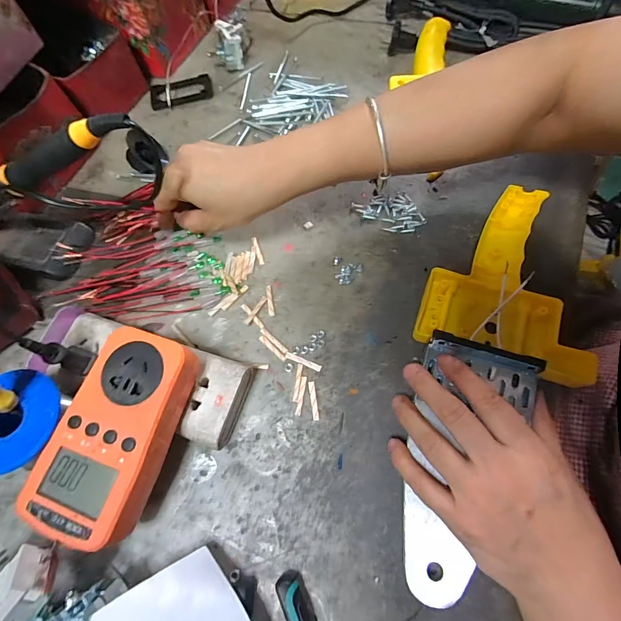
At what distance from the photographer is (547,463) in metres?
0.21

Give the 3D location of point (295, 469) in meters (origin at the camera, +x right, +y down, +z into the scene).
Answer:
(-0.011, 0.116, 0.270)

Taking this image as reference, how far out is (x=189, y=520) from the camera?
261mm

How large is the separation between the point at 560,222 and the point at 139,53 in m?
0.52

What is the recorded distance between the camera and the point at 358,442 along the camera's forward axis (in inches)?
10.77

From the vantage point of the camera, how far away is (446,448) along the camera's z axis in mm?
226

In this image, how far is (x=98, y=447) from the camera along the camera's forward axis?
229 mm

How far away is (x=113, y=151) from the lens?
429 mm

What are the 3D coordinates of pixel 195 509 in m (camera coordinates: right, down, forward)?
(-0.082, 0.142, 0.264)

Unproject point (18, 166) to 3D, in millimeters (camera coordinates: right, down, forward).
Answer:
(-212, -104, 269)

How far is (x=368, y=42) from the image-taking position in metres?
0.48

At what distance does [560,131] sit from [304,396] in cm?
27.5

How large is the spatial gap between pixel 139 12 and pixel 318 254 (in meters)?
0.35

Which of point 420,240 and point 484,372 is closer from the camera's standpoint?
point 484,372

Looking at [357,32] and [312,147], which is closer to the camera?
[312,147]

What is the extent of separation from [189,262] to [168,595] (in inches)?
9.71

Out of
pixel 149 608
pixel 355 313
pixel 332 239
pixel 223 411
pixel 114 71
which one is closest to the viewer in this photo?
pixel 149 608

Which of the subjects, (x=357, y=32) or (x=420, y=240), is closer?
(x=420, y=240)

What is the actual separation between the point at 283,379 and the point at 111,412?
0.12 m

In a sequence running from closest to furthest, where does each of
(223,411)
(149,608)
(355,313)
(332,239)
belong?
(149,608)
(223,411)
(355,313)
(332,239)

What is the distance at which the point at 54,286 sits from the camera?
35.0 centimetres

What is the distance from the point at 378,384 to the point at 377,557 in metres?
0.12

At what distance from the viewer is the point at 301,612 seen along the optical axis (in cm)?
22.6
